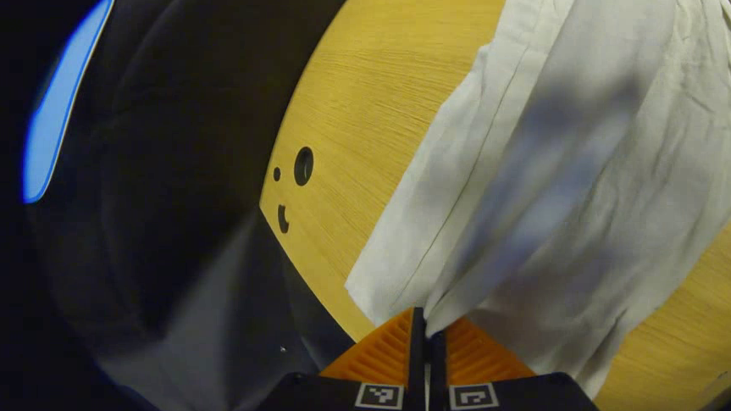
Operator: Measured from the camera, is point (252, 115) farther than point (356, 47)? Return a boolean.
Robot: true
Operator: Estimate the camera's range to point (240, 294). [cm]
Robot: Along the camera's viewing axis, point (240, 294) is 49 centimeters out.
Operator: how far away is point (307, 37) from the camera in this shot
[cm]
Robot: From the lens, point (307, 37) is about 37 centimeters away.
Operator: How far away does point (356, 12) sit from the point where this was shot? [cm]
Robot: Point (356, 12) has a depth from the camera of 32 centimeters.
